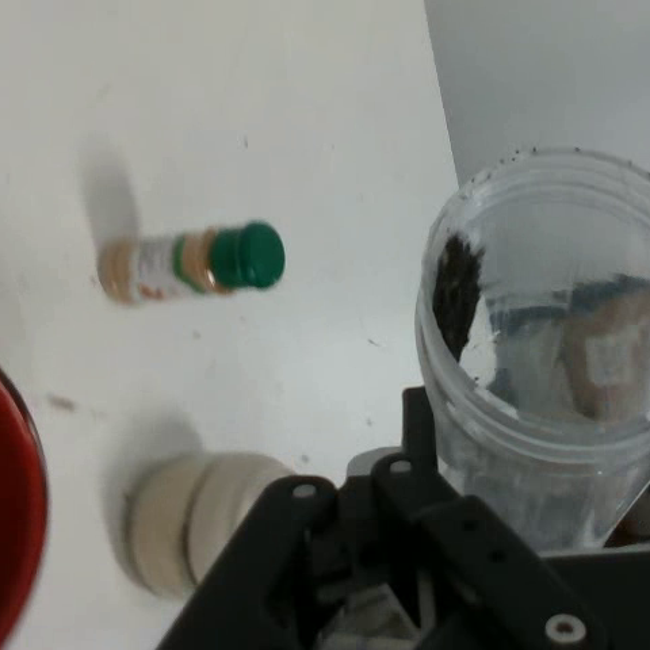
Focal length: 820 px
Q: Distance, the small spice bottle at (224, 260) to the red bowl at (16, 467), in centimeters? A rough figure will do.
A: 14
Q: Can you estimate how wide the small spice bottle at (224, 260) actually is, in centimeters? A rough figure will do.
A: 3
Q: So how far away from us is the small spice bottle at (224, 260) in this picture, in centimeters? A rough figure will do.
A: 42
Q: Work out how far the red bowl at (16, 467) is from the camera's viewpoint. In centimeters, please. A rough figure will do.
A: 34
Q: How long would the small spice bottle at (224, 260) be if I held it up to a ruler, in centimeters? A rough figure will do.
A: 11
